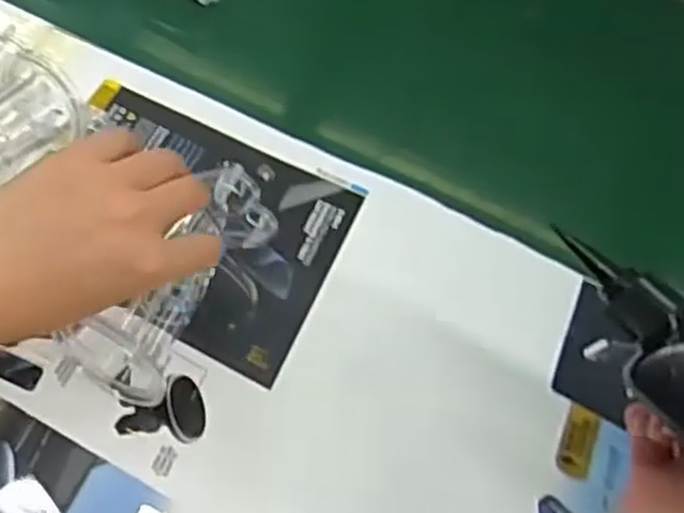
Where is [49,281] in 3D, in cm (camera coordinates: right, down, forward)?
(-12.4, 1.1, 33.0)

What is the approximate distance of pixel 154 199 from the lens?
36.1 cm

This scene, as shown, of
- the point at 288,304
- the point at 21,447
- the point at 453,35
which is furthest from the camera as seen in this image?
the point at 453,35

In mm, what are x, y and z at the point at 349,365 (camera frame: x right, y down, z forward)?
(1, 61, 483)

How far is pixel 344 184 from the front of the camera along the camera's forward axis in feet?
1.765

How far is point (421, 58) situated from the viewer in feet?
2.816

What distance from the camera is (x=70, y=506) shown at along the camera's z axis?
1.363 feet

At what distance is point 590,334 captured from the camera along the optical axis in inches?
20.46

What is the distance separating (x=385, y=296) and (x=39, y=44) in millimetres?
299

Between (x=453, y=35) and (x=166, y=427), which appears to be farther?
(x=453, y=35)

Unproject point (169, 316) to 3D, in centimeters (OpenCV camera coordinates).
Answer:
(-9.7, 3.3, 44.9)

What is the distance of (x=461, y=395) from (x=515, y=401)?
0.103ft

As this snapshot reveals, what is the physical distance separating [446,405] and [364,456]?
0.059 metres

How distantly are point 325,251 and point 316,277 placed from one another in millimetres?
20

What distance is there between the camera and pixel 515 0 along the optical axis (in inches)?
30.89

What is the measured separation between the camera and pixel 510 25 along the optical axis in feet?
2.626

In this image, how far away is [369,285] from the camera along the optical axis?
20.09 inches

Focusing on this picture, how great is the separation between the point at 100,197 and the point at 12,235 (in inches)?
1.63

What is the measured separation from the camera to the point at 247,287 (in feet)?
1.617

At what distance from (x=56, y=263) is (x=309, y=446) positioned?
190 mm

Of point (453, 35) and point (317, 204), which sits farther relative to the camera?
point (453, 35)

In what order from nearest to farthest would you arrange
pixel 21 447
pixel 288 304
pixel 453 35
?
pixel 21 447 → pixel 288 304 → pixel 453 35
